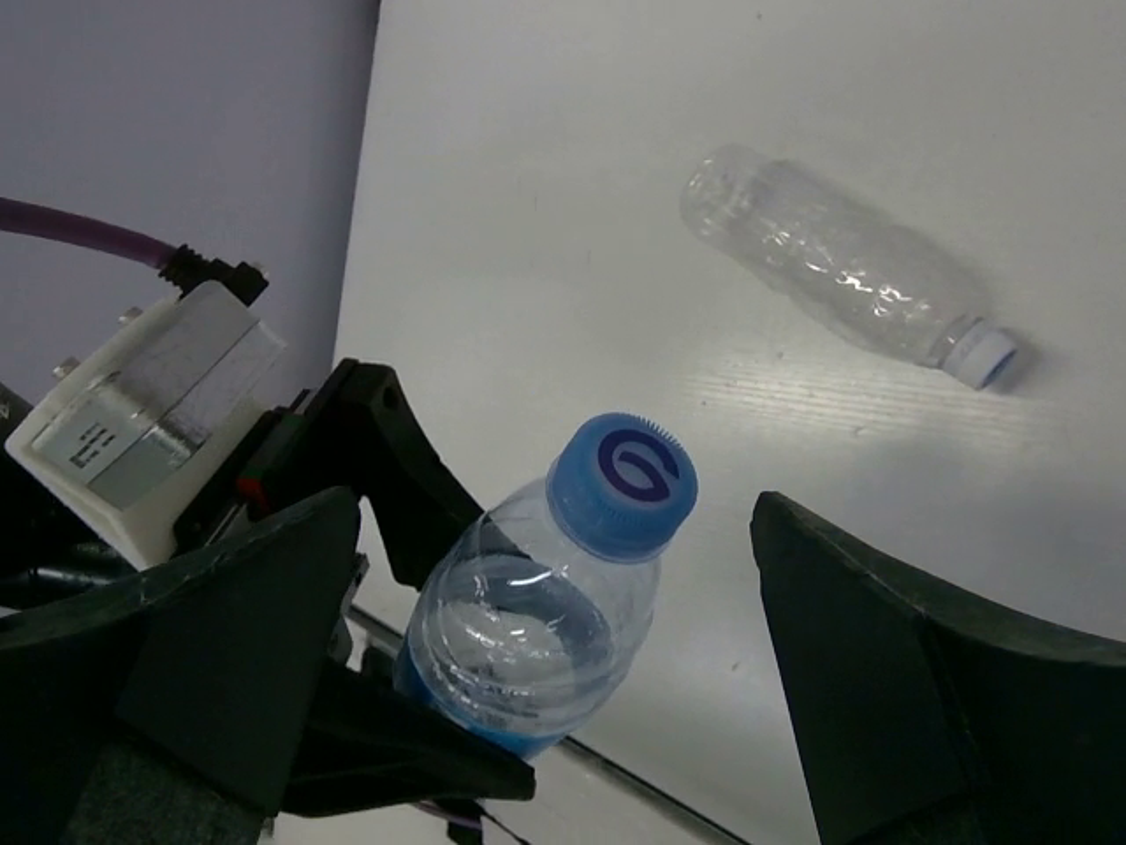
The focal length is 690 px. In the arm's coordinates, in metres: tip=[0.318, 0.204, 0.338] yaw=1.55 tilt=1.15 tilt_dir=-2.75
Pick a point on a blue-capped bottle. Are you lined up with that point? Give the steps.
Blue-capped bottle: at (533, 615)
Spot straight below the gripper: (571, 506)
Offset right in the picture ≈ -0.030 m
Offset up in the picture ≈ -0.030 m
Picture right, in the arm's axes = (cos(yaw), sin(yaw)) = (cos(1.55), sin(1.55)) = (0.021, 1.000)
Picture up, in the arm's axes = (-sin(yaw), cos(yaw)) = (-1.000, 0.021)
Move = offset right × picture right + offset up × picture up = -0.030 × (0.021, 1.000) + (-0.030) × (-1.000, 0.021) = (0.029, -0.031) m
Target = tip + move = (0.318, 0.204) + (0.029, -0.031) = (0.347, 0.173) m
Distance to move = √(0.029² + (-0.031)²) = 0.042 m
Lined up (within 0.02 m)? 0.042 ≥ 0.02, so no
